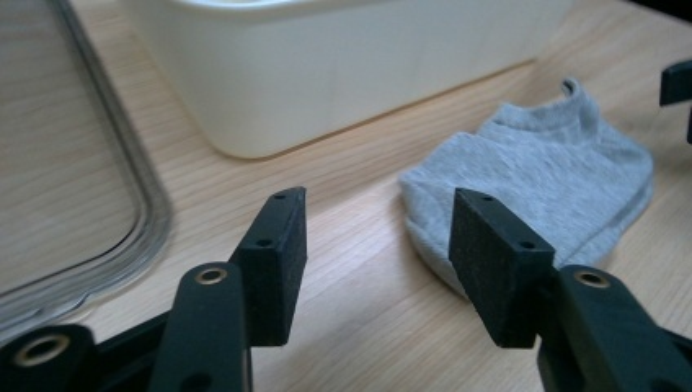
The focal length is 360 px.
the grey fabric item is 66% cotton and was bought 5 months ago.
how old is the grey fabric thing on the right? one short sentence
i can't tell its age from the photo.
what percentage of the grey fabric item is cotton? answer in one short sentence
it's 66% cotton.
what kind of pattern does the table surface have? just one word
woodgrain
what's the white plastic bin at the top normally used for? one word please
storage
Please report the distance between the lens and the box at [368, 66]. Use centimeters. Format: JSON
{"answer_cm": 17.2}
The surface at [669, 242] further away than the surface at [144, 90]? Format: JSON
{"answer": false}
